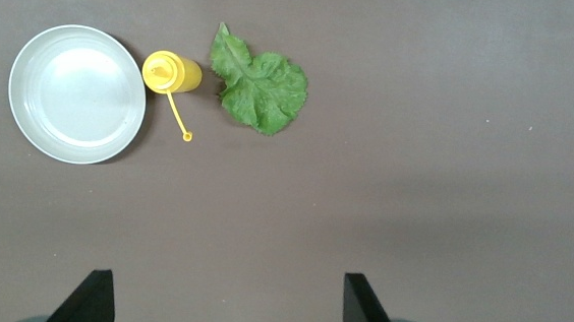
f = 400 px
**How wide should I open the fingers to get around the green lettuce leaf at pixel (266, 93) in centimeters? Roughly is fine.**
14 centimeters.

**The green lettuce leaf at pixel (266, 93) or the yellow bottle at pixel (170, 73): which one is farther away from the camera?**
The green lettuce leaf.

